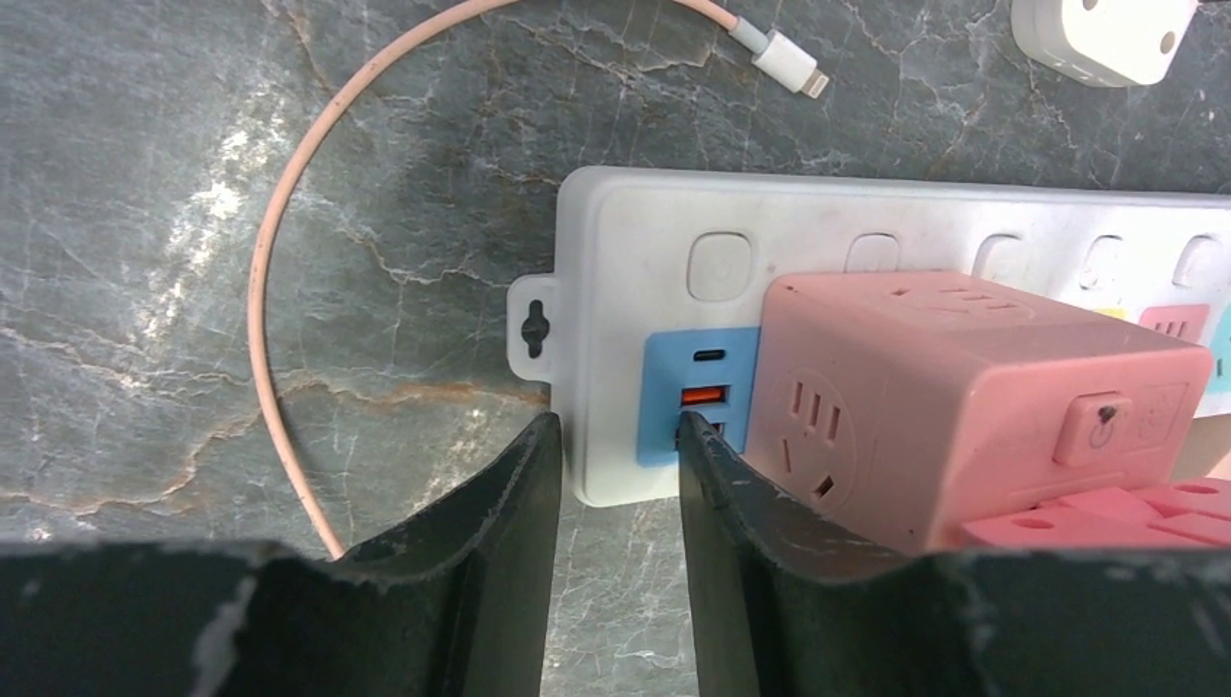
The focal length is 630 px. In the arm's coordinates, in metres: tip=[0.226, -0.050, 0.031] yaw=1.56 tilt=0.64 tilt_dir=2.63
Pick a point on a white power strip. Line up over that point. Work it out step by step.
White power strip: at (677, 240)
Going straight down, the gripper lands at: (617, 429)
Offset right in the picture ≈ 0.011 m
Offset up in the picture ≈ 0.046 m
Picture right, in the arm's axes = (cos(yaw), sin(yaw)) = (cos(1.56), sin(1.56)) = (0.011, 1.000)
Picture up, in the arm's axes = (-sin(yaw), cos(yaw)) = (-1.000, 0.011)
Move = offset right · picture right + offset up · picture up = 0.011 · (0.011, 1.000) + 0.046 · (-1.000, 0.011) = (-0.046, 0.012) m
New position = tip + move = (0.226, -0.050) + (-0.046, 0.012) = (0.180, -0.038) m
Distance to move = √((-0.046)² + 0.012²) = 0.048 m
Lined up before moving (within 0.02 m)? 0.048 ≥ 0.02, so no
